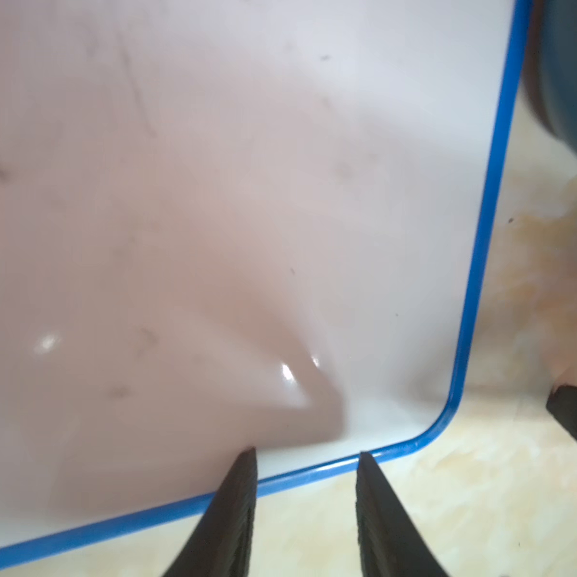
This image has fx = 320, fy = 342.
Could you estimate how far the blue-rimmed whiteboard at (150, 200) is from the camera? Give it in centimetres. -> 7.1 centimetres
which direction should the robot hand go, and how much, to face the blue-rimmed whiteboard at (150, 200) straight on
Give it in centimetres. -> left: 3.5 centimetres, up: 7.1 centimetres
